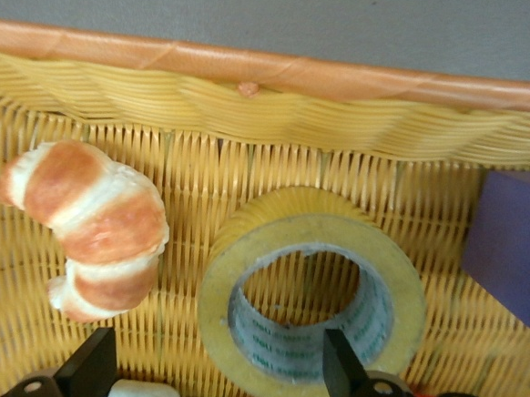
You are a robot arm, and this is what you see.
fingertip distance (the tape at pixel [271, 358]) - 5.0cm
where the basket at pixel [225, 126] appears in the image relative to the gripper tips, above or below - above
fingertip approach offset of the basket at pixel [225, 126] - 2.6cm
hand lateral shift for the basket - 0.2cm to the right
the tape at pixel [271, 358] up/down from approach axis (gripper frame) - 2.3cm down
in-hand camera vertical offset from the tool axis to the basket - 10.6cm up
